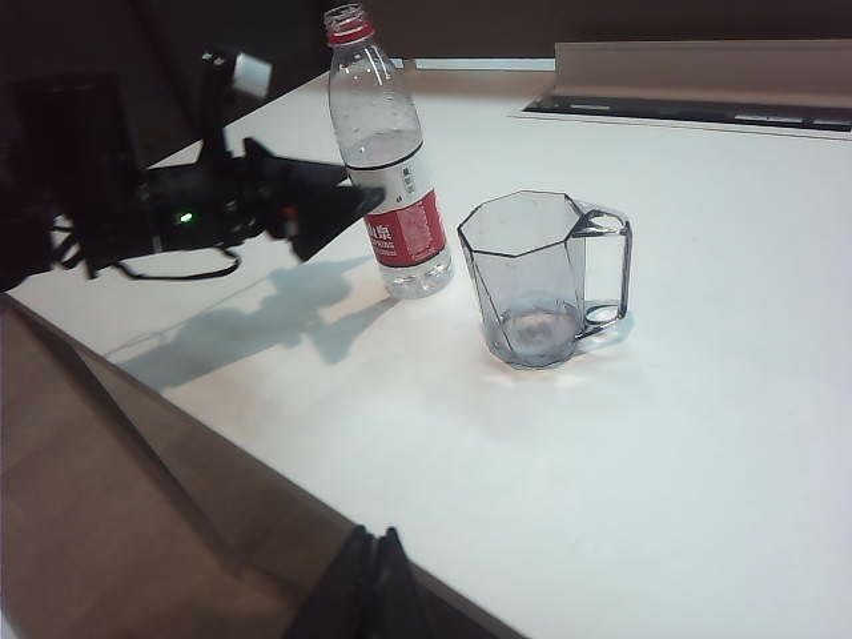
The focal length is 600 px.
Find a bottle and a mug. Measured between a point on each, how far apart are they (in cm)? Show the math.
Bottle: at (374, 113), depth ≈ 42.7 cm
Mug: at (522, 238), depth ≈ 42.5 cm
Gap in the image plane ≈ 13.6 cm
Depth gap = 42.7 − 42.5 = 0.2 cm
Straight-line distance = √(gap in the image plane² + depth gap²) = √(13.6² + 0.2²) = 13.6 cm
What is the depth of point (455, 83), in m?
0.949
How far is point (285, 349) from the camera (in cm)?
51.1
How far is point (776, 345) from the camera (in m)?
0.395
